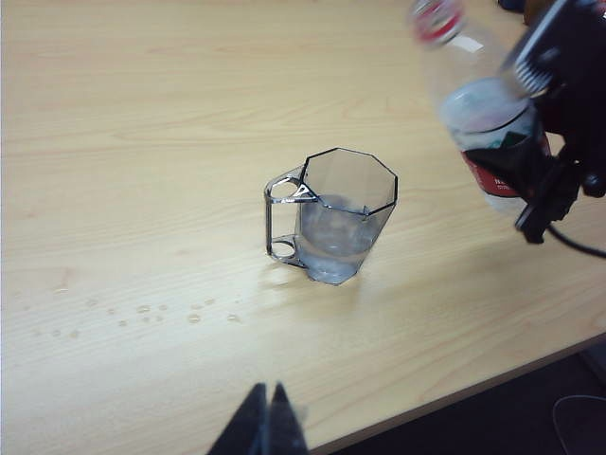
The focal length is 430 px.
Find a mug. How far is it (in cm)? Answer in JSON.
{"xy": [346, 193], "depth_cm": 39.4}
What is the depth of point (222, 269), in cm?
39.3
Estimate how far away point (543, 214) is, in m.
0.32
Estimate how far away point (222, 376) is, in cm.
32.6
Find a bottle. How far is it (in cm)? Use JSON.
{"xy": [464, 56], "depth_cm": 30.9}
